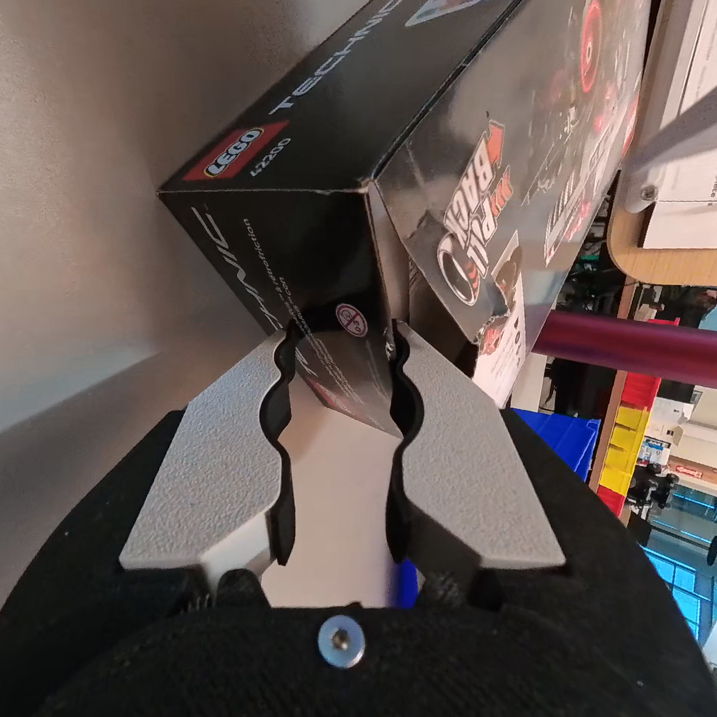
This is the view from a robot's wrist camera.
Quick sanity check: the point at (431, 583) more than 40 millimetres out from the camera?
Yes

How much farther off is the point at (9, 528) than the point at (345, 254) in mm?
21 millimetres

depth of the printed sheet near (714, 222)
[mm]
349 millimetres

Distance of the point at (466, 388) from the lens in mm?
101 millimetres

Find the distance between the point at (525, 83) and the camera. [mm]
125 millimetres

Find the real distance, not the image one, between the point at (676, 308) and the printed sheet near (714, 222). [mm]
2209 millimetres

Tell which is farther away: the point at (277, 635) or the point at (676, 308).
The point at (676, 308)

